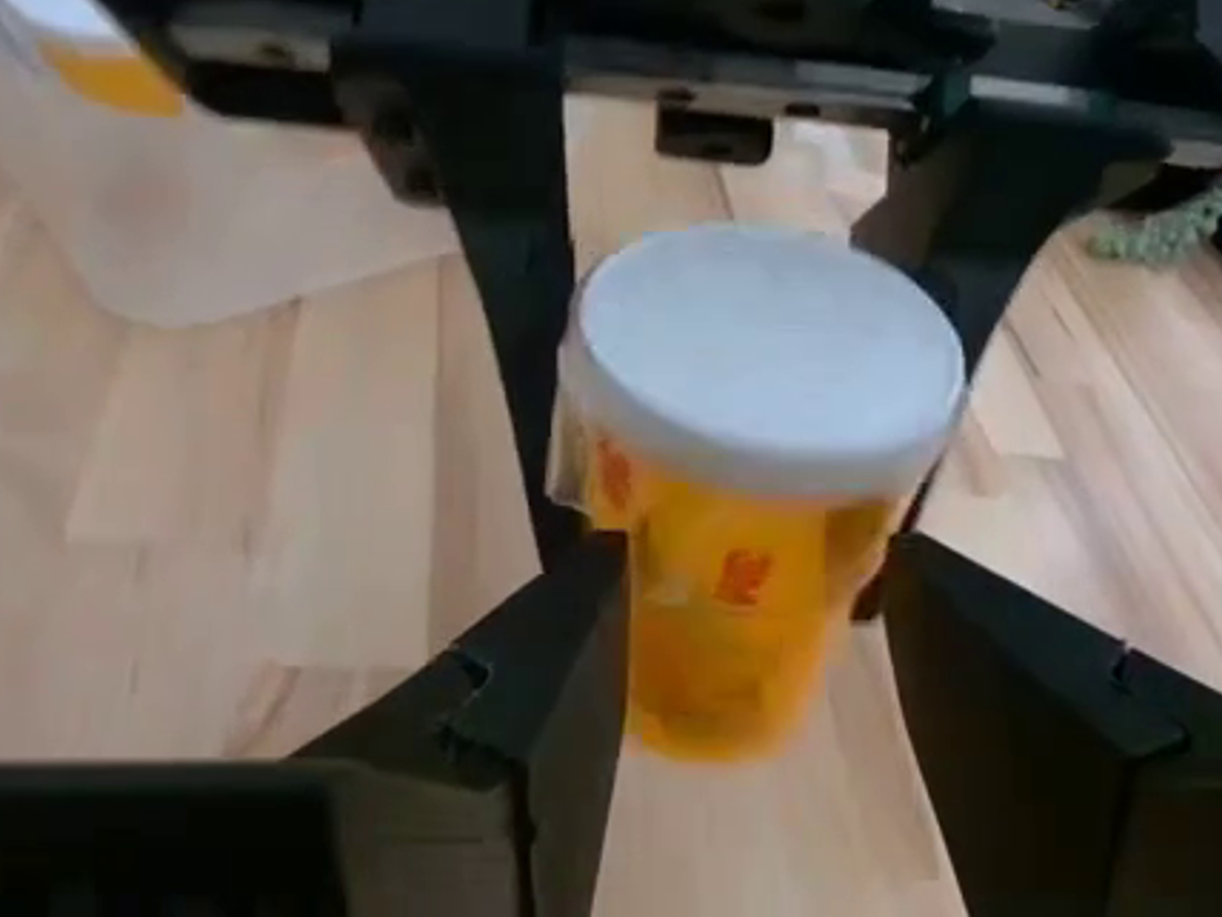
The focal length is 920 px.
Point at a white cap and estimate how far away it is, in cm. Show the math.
Pixel: (760, 349)
Opposite edges: (578, 305), (957, 414)
Size in the image = sqrt((957 - 578)^2 + (414 - 305)^2) = 394 px
Actual size ≈ 4.2 cm
Depth = focal length * actual size / size in the image = 920 * 4.2 / 394 = 9.8 cm
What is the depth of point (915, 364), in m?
0.100
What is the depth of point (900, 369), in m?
0.099
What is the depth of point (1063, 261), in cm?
53.3
